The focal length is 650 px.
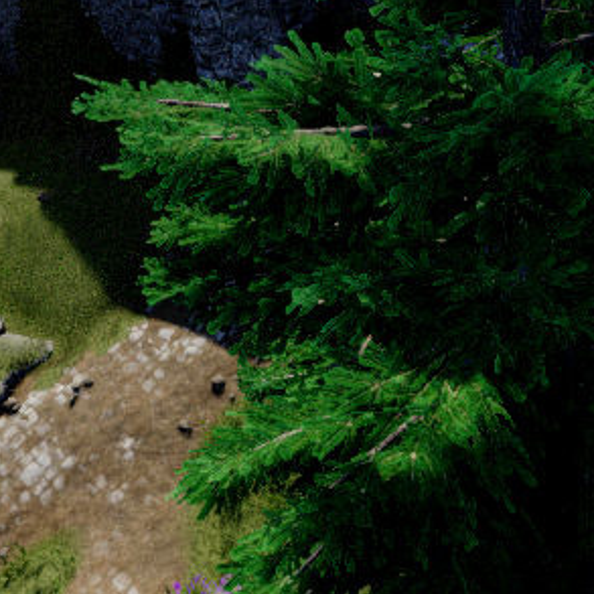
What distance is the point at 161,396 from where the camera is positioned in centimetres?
1314

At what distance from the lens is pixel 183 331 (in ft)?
46.7

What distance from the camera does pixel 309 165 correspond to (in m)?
2.03

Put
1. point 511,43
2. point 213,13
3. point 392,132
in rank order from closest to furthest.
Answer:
point 392,132 < point 511,43 < point 213,13

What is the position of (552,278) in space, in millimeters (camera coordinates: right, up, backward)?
(662, 59, -1778)

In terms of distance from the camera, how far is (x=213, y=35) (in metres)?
16.1

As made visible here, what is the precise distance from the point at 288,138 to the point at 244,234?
53.7 inches

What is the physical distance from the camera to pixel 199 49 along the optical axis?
16.7 meters

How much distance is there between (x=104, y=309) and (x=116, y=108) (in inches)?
570

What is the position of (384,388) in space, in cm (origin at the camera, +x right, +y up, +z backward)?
(39, -40, -313)

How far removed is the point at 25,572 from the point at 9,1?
70.3 ft

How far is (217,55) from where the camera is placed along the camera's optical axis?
53.7ft

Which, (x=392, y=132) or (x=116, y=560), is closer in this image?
(x=392, y=132)

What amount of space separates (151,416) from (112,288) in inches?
181

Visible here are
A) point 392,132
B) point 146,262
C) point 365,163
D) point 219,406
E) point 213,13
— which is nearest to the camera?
point 365,163

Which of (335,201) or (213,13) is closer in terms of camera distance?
(335,201)

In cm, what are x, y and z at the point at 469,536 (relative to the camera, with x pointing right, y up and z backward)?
(63, -88, -264)

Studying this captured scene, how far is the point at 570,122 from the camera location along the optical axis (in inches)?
72.2

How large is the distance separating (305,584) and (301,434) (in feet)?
3.21

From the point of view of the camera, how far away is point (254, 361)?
12.9 m

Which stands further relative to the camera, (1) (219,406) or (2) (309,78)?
(1) (219,406)

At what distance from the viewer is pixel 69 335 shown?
52.0ft

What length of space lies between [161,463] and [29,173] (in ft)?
42.2
